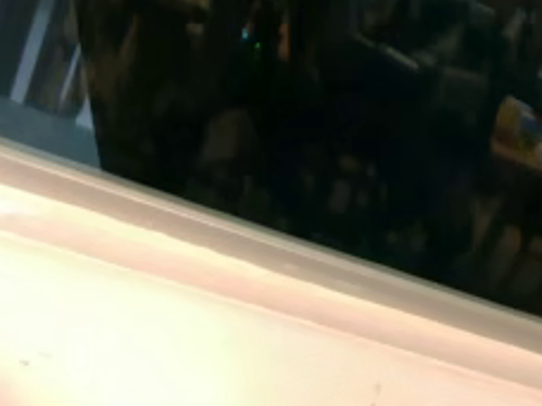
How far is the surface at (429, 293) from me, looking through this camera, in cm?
Its depth is about 48.4 cm.
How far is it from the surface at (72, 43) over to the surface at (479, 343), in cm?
About 29.2 cm, straight-line.
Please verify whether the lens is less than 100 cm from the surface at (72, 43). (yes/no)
yes
